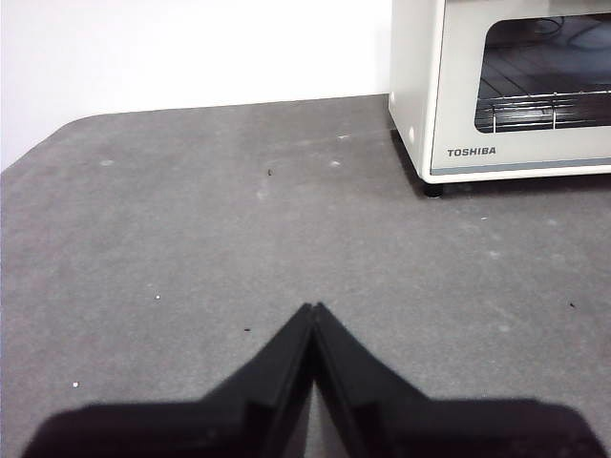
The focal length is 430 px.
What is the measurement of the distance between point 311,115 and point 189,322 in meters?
0.43

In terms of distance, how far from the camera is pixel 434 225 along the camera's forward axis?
0.38 metres

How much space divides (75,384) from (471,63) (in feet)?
1.14

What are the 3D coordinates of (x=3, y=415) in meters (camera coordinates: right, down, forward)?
(-0.174, 0.105, 0.242)

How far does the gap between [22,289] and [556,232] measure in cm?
42.8

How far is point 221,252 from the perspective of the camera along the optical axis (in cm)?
36.3

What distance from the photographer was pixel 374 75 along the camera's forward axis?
27.76 inches

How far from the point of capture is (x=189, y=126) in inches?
25.06

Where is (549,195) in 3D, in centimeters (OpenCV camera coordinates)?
(22.1, -3.2, 40.8)

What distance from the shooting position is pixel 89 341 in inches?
11.31

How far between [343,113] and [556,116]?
33.5cm

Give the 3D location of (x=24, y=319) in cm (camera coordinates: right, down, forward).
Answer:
(-20.4, 6.4, 30.9)

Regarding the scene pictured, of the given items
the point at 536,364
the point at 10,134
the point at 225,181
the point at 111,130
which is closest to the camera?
the point at 536,364

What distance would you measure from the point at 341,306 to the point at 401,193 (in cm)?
17.2

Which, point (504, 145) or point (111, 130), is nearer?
point (504, 145)

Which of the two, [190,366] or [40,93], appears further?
[40,93]

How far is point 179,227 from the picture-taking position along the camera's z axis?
39.9 cm

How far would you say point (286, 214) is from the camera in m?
0.41

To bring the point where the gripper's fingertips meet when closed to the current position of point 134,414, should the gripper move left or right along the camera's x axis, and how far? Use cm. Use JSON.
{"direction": "left", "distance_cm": 2.3}

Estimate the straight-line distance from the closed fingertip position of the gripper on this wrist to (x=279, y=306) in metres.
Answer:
0.17

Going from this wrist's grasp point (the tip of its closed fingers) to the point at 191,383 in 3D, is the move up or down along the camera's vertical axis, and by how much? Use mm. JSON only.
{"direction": "down", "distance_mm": 63}

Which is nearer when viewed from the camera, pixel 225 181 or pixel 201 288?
pixel 201 288

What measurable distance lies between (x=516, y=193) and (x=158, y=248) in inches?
13.14

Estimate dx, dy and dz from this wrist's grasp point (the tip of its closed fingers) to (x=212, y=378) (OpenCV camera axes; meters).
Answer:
(-0.059, 0.061, 0.123)

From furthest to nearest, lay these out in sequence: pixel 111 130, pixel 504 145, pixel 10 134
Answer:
pixel 10 134
pixel 111 130
pixel 504 145

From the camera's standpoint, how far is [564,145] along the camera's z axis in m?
0.37

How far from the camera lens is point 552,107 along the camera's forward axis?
0.36 meters
